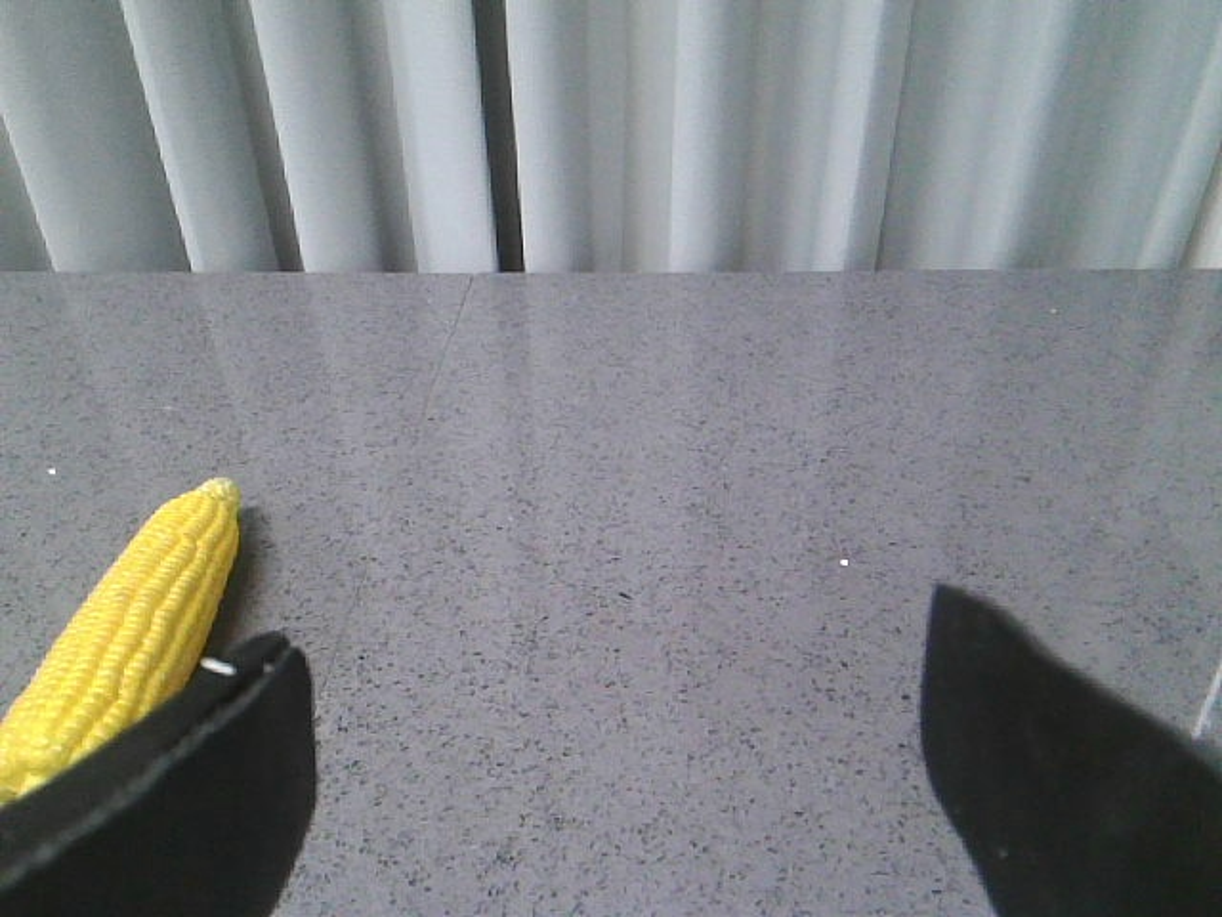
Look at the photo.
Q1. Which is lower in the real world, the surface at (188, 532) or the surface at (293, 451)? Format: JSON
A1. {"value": "surface at (293, 451)"}

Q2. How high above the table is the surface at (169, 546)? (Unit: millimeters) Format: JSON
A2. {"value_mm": 42}

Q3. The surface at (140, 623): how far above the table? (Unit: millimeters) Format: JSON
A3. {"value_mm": 43}

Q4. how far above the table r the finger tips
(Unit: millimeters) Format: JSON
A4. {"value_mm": 207}

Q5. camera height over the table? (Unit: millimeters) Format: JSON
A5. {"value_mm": 298}

